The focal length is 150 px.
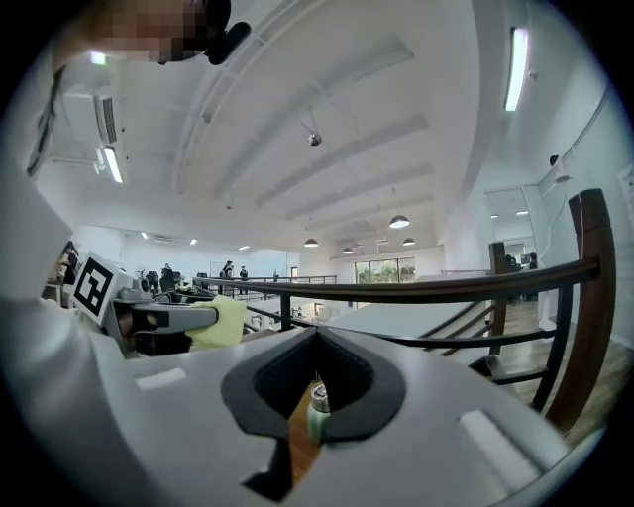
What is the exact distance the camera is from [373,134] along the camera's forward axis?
2.508 m

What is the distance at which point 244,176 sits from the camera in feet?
11.910

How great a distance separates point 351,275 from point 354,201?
3.144 meters

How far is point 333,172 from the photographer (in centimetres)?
366.5

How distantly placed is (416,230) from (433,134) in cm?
396.5

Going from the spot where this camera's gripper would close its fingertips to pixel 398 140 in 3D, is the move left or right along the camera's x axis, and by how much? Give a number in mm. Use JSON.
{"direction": "right", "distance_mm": 1790}

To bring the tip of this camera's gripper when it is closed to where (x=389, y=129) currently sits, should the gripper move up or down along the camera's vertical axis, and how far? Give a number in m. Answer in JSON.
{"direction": "up", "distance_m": 2.606}

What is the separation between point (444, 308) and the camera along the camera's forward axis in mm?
1509

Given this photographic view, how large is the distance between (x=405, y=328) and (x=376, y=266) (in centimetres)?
475.7

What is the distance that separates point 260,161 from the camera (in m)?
3.195

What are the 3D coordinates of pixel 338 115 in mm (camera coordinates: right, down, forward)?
(430, -2519, 2119)

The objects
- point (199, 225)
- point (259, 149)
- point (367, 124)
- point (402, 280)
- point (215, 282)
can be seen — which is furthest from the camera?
point (402, 280)

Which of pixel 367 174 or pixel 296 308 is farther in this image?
pixel 296 308

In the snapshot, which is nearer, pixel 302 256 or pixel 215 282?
pixel 215 282

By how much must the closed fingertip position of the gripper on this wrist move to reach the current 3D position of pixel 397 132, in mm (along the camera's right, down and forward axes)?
(1691, -2528, 2194)

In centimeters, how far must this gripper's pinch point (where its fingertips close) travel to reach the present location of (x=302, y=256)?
593.3

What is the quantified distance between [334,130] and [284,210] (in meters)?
3.536

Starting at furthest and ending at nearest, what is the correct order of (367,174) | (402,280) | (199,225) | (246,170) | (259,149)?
(402,280) → (199,225) → (367,174) → (246,170) → (259,149)

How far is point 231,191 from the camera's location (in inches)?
162.20

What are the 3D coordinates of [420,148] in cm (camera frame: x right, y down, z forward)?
(239.6, -240.5, 254.3)

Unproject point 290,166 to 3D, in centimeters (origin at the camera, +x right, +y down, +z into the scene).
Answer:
(-60.9, -223.9, 349.3)

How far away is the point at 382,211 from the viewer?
5.078 metres

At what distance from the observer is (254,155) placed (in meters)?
2.830

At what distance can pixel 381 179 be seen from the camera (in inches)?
149.49

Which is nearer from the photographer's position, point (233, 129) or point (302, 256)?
point (233, 129)

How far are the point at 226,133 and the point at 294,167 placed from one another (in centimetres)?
181.0

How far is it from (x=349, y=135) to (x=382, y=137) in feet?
2.327
